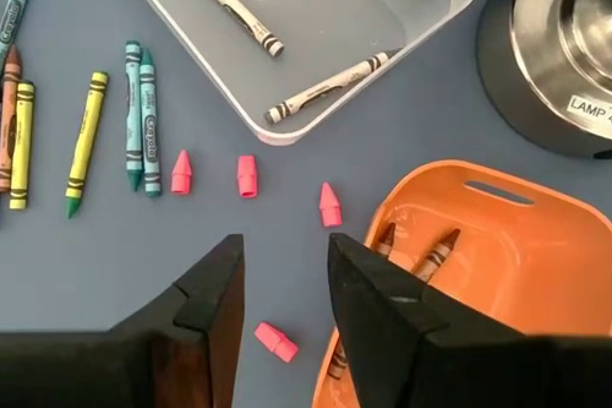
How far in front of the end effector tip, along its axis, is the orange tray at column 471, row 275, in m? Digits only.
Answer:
0.097
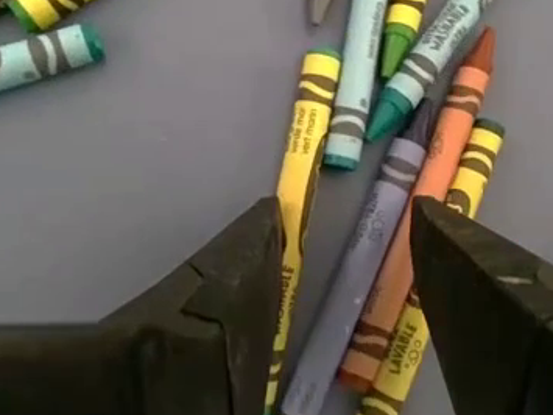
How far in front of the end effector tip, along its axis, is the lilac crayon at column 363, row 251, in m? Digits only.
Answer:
0.005
